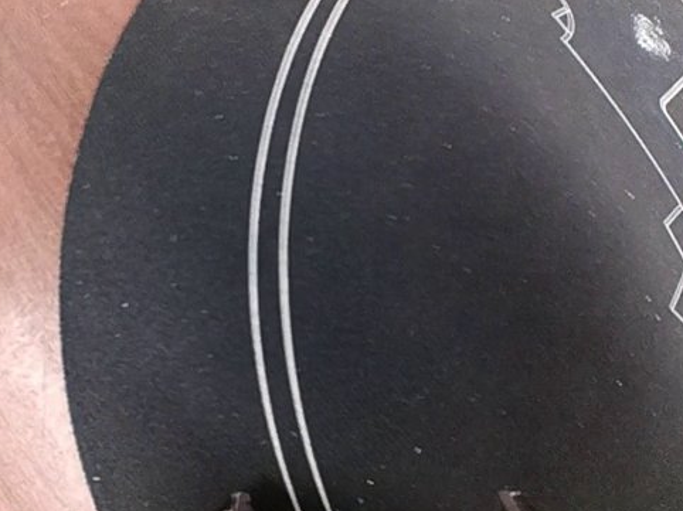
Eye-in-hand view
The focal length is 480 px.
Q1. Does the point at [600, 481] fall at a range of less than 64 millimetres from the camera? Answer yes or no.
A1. No.

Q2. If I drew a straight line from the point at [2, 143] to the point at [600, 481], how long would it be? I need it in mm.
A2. 182

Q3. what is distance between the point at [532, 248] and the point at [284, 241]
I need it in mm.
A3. 61

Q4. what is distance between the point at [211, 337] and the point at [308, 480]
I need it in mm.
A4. 38

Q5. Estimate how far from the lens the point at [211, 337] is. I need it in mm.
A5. 100

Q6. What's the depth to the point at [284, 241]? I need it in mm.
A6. 106

